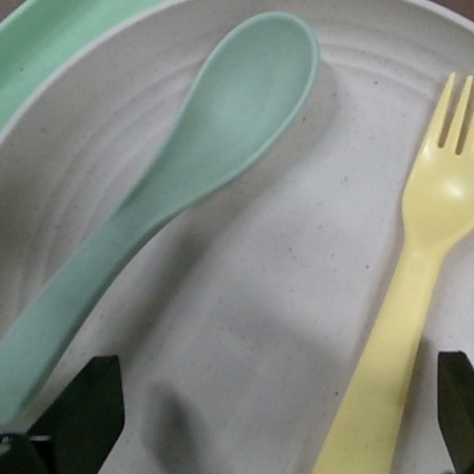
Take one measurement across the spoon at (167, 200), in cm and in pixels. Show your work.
Physical size: about 14.1 cm
Edges: (5, 421), (300, 20)
Size in the image = sqrt((300 - 5)^2 + (421 - 20)^2) = 498 px
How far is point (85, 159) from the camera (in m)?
0.177
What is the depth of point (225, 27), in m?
0.179
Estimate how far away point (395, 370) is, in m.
0.151
